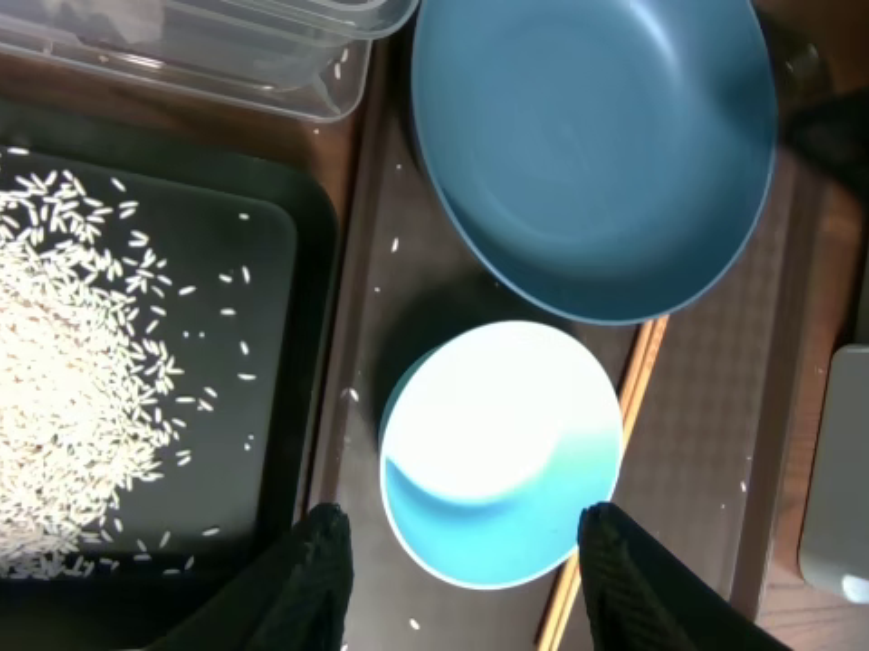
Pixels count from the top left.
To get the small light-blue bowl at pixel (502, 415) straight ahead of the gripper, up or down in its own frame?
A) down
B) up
A)
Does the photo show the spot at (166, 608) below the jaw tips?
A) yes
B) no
A)
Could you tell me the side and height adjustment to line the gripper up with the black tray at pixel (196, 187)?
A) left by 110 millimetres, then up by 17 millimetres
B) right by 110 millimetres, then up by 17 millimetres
A)
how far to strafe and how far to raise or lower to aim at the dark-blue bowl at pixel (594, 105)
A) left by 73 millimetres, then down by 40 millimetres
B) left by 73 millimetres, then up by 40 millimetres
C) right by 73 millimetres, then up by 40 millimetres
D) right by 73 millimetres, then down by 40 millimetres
C)
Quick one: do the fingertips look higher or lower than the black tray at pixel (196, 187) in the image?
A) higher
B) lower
B)
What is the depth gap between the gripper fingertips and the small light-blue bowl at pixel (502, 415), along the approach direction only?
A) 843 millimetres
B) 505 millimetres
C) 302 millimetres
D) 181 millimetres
D)
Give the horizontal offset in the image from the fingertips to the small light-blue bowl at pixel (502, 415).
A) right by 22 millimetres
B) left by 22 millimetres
A)
